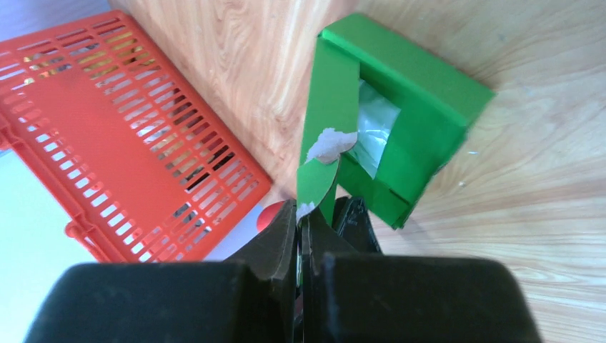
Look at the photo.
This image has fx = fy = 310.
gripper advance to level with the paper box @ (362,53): 52 mm.
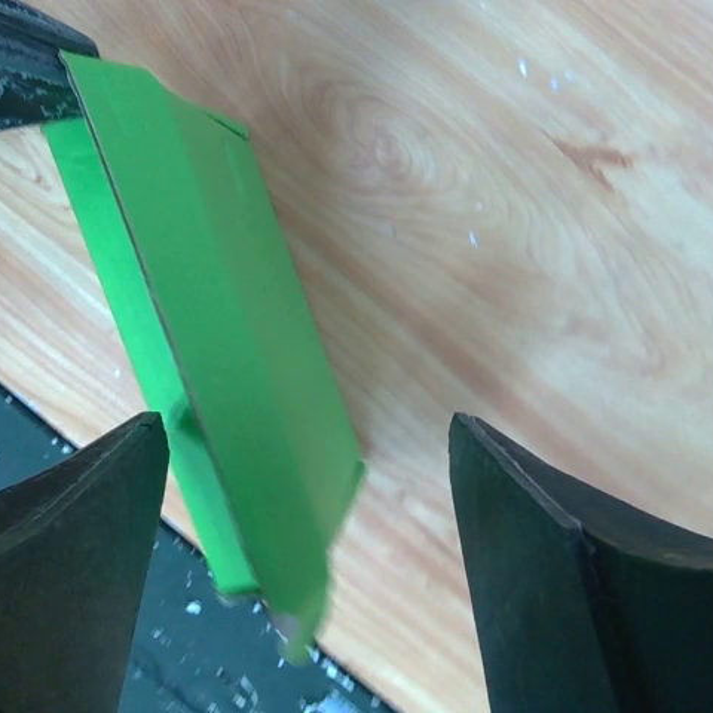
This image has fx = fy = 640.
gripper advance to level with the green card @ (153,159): 36 mm.
